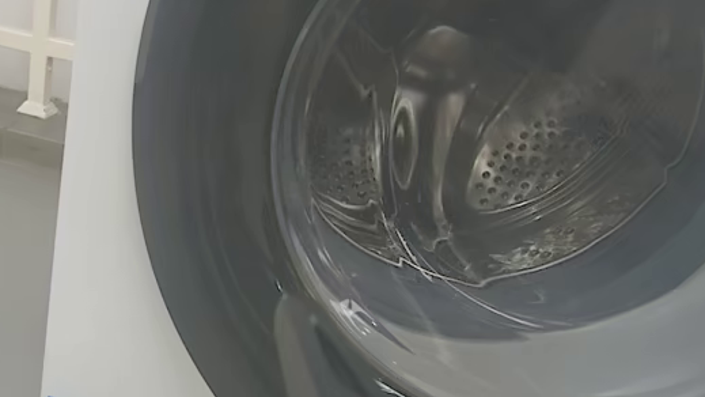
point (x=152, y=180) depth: 46.2 cm
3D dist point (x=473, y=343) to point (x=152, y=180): 28.3 cm
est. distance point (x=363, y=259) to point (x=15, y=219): 82.0 cm
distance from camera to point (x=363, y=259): 55.2 cm
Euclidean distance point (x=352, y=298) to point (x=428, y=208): 9.0 cm
